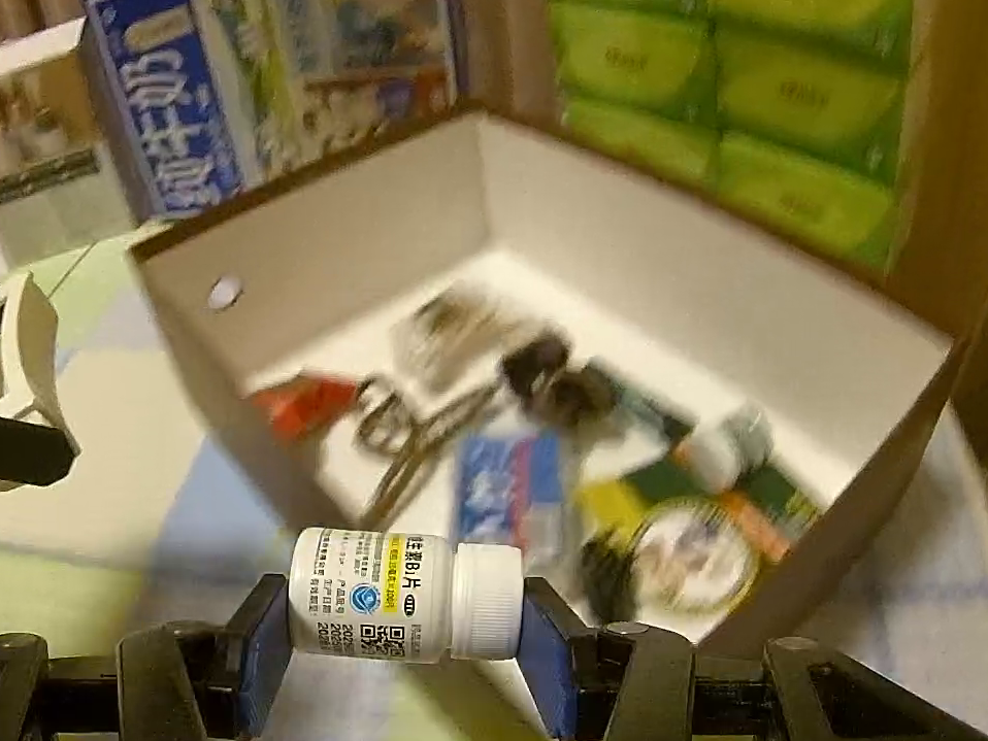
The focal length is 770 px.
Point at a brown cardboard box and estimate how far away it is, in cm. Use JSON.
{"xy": [665, 285], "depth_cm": 42.1}
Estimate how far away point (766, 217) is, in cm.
33.4
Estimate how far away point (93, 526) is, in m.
0.420
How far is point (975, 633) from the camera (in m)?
0.281
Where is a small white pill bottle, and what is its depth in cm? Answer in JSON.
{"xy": [373, 597], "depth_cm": 13.5}
